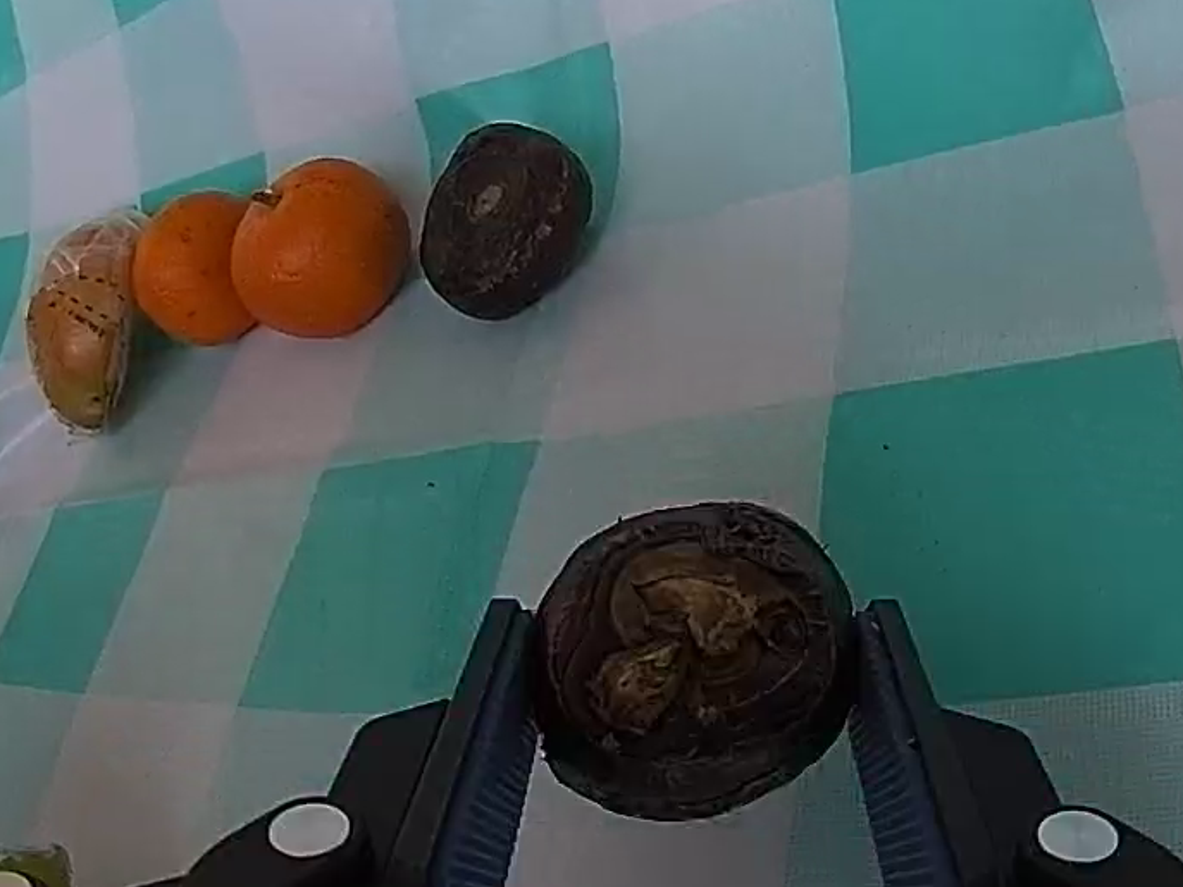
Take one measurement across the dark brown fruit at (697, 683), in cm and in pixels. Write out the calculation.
Actual span ≈ 3.6 cm
Edges: (687, 507), (705, 818)
Span in pixels = √((705 − 687)² + (818 − 507)²) = 312 px
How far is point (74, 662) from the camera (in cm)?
21.9
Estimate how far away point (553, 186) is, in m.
0.219
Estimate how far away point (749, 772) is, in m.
0.108
